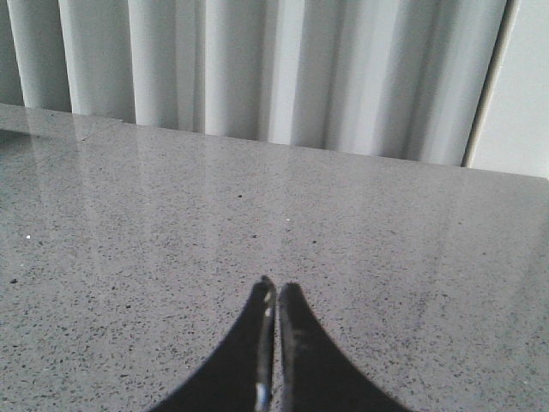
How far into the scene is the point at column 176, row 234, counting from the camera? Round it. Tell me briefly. Along the camera's viewing axis, the point at column 176, row 234 is 41 centimeters out.
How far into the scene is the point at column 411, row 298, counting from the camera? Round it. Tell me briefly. Along the camera's viewing axis, the point at column 411, row 298 is 35 centimeters out.
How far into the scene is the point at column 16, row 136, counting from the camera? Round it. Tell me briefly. Along the camera's viewing axis, the point at column 16, row 136 is 61 centimeters out.
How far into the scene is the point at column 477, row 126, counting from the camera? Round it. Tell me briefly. Along the camera's viewing axis, the point at column 477, row 126 is 62 centimeters out.
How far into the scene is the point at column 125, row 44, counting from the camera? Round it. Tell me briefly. Along the camera's viewing axis, the point at column 125, row 44 is 69 centimeters out.
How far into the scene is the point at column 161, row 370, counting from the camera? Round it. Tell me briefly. Along the camera's viewing axis, the point at column 161, row 370 is 26 centimeters out.
